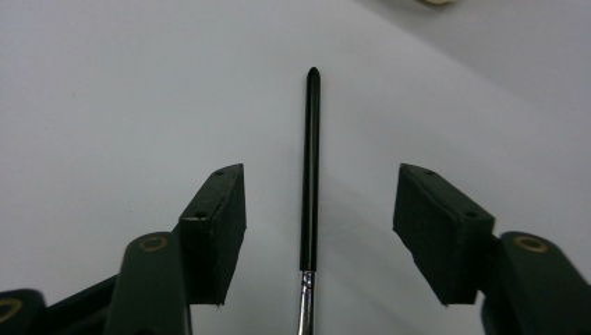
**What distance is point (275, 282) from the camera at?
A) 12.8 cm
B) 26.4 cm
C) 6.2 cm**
A

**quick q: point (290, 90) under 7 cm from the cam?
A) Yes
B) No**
B

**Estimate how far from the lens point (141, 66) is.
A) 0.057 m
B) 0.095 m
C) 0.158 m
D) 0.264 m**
C

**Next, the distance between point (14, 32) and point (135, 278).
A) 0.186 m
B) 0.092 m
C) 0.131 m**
A

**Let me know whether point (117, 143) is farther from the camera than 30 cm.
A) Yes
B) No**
B

